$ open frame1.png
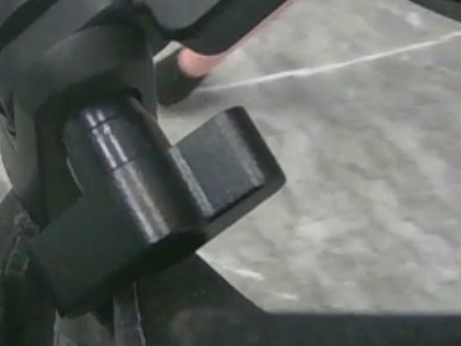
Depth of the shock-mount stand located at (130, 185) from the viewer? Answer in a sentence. I'd say 9.9 cm.
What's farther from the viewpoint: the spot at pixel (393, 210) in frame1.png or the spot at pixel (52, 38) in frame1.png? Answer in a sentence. I think the spot at pixel (393, 210) in frame1.png.
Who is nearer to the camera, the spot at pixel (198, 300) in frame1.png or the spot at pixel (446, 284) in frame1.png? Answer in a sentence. The spot at pixel (198, 300) in frame1.png is nearer the lens.
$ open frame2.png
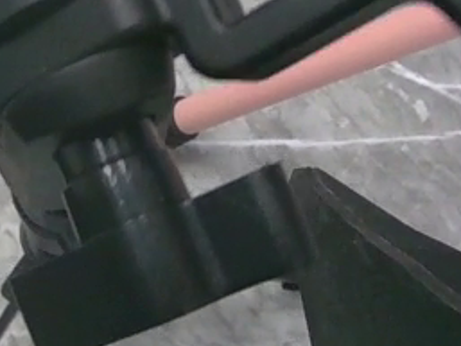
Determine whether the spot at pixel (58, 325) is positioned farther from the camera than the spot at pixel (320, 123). No.
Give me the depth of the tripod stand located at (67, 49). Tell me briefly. Roughly 6.7 cm from the viewpoint.
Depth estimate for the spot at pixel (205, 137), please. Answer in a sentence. The spot at pixel (205, 137) sits about 31.6 cm away.
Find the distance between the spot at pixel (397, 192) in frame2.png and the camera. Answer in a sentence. That's 32.9 cm.
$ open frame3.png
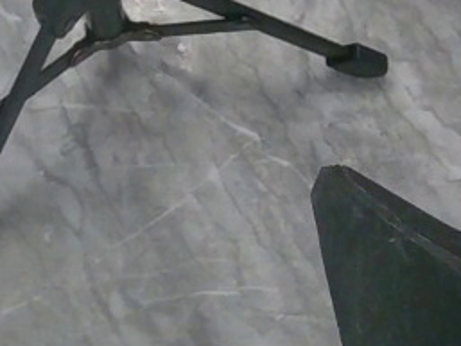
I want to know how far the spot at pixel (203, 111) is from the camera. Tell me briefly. About 30.2 cm.
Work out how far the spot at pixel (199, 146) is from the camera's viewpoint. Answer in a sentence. It's about 30.0 cm away.
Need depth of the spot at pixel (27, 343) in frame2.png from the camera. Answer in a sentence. It's 28.7 cm away.
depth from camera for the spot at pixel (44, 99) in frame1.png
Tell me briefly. Roughly 10.3 cm.
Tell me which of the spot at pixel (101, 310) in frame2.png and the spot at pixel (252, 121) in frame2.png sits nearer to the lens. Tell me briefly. The spot at pixel (101, 310) in frame2.png, I think.
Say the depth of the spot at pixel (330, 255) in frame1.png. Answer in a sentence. The camera is 33.1 cm from the spot at pixel (330, 255) in frame1.png.
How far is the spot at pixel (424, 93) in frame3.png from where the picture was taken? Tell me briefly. Close to 30.9 cm.
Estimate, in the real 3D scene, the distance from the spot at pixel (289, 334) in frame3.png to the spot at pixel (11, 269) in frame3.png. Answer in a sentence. That's roughly 10.4 cm.
